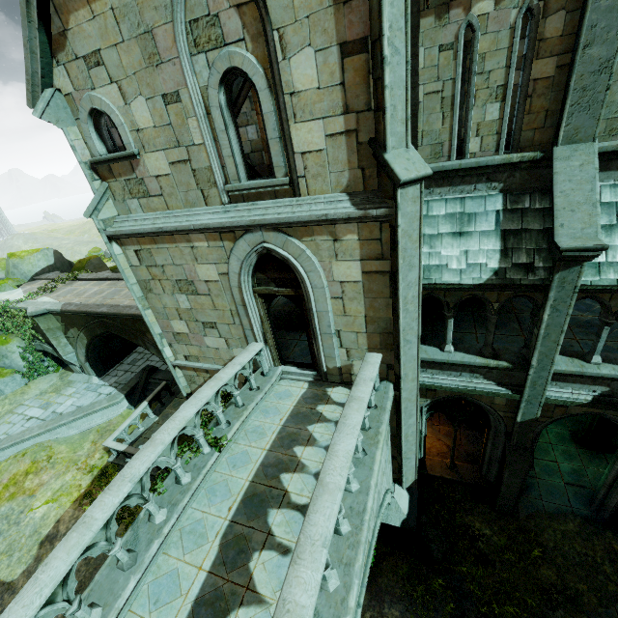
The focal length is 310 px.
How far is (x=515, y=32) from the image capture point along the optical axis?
5766mm

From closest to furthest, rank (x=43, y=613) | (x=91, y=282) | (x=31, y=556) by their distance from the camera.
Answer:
(x=43, y=613), (x=31, y=556), (x=91, y=282)

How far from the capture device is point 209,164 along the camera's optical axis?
654 centimetres

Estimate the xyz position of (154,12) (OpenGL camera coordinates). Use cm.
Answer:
(-268, 516, -537)

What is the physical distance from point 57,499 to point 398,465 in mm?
14606

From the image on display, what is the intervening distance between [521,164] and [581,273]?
262 centimetres

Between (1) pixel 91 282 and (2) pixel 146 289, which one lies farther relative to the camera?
(1) pixel 91 282

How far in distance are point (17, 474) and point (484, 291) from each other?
21.0 meters

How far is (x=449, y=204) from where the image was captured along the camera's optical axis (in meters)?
7.42

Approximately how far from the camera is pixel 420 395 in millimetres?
9562

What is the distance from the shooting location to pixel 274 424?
726cm

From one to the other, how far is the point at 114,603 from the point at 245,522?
198 centimetres

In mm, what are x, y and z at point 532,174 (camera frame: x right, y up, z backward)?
(4917, 2963, -6797)

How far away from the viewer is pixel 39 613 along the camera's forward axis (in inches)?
145

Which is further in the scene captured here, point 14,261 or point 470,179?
point 14,261

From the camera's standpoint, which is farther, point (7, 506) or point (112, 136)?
point (7, 506)

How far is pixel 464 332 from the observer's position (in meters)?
10.6

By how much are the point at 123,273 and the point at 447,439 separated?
13.4 m

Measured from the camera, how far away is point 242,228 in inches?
268

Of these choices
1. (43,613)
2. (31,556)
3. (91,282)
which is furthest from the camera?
(91,282)

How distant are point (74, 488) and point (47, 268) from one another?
621 inches

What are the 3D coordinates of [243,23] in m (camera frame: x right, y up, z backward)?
(-1.08, 4.71, -5.11)

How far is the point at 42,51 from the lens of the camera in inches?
245
